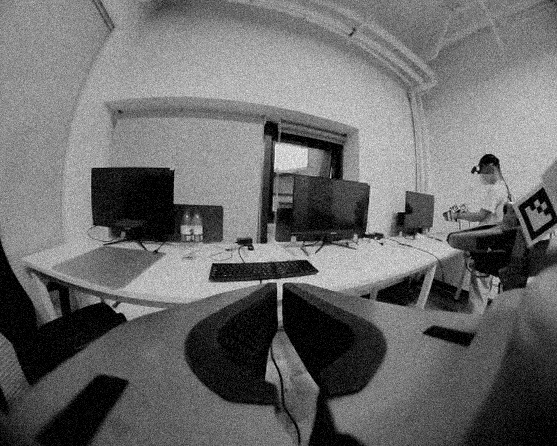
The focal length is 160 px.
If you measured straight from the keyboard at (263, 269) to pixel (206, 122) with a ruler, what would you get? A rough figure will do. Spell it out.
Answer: one thousand one hundred twenty-seven millimetres
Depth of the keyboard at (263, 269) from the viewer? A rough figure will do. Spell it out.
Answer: six hundred forty-eight millimetres
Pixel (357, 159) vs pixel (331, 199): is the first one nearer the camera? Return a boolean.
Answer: false
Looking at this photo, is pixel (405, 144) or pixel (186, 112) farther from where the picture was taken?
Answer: pixel (405, 144)
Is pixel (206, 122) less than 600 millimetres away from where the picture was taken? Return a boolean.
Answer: false
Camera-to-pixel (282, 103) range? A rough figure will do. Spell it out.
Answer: one thousand ten millimetres
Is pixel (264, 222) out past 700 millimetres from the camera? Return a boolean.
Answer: true
